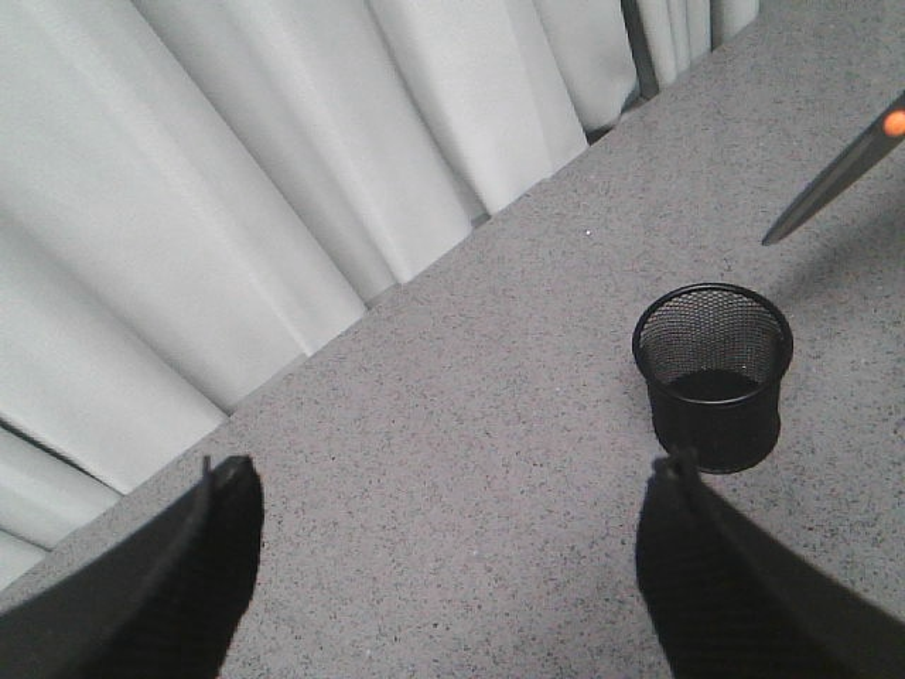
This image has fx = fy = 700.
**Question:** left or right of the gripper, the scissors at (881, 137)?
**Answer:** right

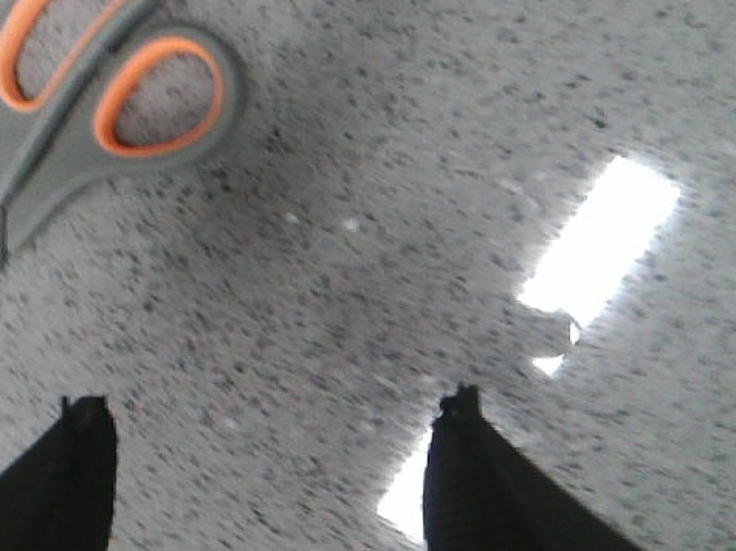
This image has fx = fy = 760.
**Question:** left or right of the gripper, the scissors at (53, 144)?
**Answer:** left

